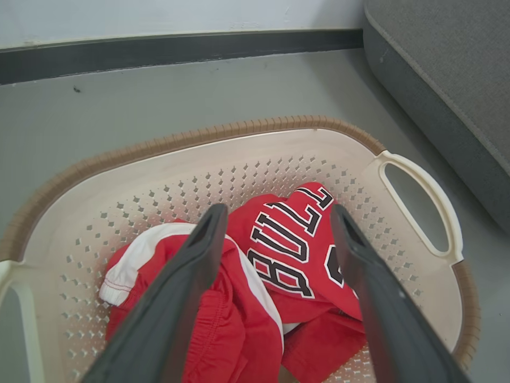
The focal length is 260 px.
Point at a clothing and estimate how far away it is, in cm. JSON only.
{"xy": [278, 226], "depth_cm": 23.7}
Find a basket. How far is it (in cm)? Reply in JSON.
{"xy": [149, 184], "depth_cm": 20.2}
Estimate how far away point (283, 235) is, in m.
0.237
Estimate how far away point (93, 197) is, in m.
0.176
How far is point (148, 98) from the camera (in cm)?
37.3
